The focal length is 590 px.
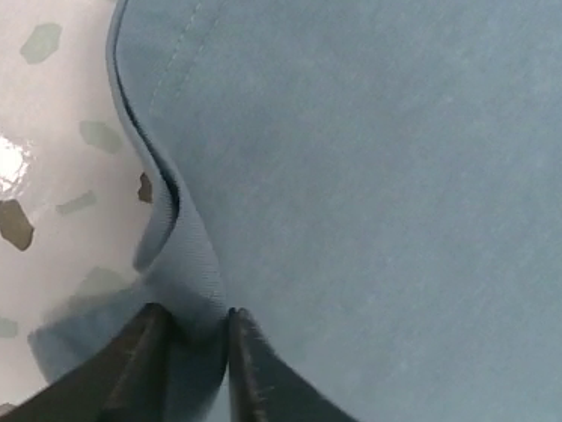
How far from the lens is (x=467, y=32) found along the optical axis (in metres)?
0.161

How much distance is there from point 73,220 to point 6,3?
5.4cm

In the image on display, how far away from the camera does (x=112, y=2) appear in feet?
0.452

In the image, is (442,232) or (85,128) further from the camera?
(442,232)

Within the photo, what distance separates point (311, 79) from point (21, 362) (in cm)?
10.9

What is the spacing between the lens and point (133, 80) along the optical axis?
0.470 feet

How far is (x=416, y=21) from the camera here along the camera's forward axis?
15.7 cm

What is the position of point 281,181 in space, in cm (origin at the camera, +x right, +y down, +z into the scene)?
(0.0, -0.8, 16.0)

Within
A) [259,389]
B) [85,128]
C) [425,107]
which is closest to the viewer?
[259,389]

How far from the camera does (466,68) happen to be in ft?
0.538

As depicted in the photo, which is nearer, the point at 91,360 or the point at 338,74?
the point at 91,360

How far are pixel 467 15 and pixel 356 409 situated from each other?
119 mm

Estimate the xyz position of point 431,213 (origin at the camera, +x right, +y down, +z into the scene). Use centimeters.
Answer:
(4.3, 0.1, 17.3)

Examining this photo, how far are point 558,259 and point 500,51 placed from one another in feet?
0.221

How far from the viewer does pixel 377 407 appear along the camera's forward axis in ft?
0.612

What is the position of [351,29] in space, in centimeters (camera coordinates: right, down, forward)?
(1.8, -4.7, 15.4)

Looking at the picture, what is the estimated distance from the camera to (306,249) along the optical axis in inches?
6.57

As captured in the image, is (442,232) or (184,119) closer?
(184,119)

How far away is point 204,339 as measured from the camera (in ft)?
0.489

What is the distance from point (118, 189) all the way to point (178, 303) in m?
0.033

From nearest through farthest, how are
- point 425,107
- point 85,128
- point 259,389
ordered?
1. point 259,389
2. point 85,128
3. point 425,107

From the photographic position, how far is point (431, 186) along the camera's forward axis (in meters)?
0.171
